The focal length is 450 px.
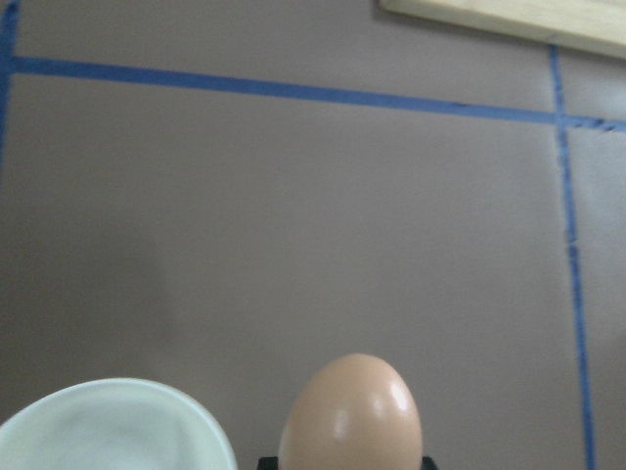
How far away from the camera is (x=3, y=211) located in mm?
245

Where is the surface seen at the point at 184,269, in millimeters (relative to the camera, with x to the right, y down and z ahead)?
(-77, 19, 270)

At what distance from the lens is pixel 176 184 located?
0.906ft

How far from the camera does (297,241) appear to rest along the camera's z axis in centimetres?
29.4

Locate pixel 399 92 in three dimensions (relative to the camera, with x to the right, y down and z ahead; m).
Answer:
(0.063, -0.107, 0.336)

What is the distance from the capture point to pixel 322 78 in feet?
1.04

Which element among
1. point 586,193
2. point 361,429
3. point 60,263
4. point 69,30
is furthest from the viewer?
point 586,193

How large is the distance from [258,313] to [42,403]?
0.391 ft

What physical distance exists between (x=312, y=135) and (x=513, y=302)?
0.19m

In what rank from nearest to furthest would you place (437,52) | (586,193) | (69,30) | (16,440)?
(16,440)
(69,30)
(437,52)
(586,193)

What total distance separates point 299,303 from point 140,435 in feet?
0.38

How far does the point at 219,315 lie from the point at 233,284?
0.02 meters

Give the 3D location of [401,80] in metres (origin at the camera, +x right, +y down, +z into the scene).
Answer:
(0.065, -0.116, 0.338)

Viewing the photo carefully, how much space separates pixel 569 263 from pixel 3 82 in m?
0.41

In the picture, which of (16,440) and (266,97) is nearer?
(16,440)

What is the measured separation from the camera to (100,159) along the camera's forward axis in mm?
265

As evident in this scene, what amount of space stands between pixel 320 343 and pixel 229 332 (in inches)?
2.28

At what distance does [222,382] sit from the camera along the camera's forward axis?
26.7cm

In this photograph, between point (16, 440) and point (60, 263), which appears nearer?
point (16, 440)

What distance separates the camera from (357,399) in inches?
6.15

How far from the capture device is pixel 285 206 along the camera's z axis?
0.29 m

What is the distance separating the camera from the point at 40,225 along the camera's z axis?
0.25m

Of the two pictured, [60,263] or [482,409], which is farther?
[482,409]
